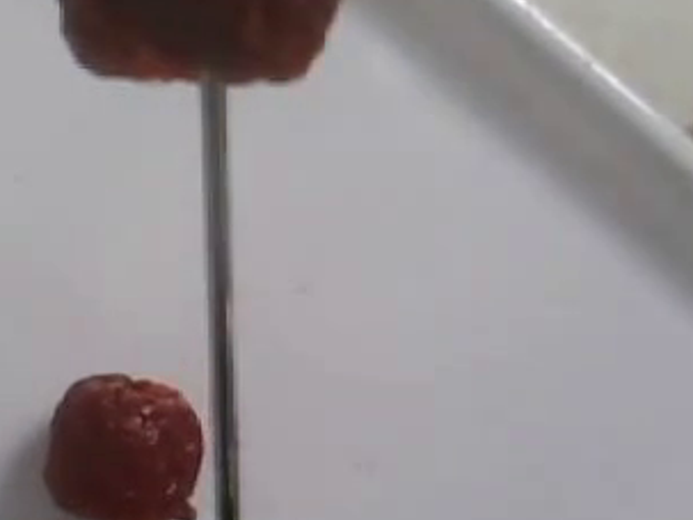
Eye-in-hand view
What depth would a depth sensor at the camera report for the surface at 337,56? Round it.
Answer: approx. 22 cm
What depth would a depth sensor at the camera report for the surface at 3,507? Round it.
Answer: approx. 19 cm
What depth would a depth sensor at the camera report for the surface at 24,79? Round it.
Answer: approx. 20 cm
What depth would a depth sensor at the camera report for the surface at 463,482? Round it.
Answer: approx. 22 cm
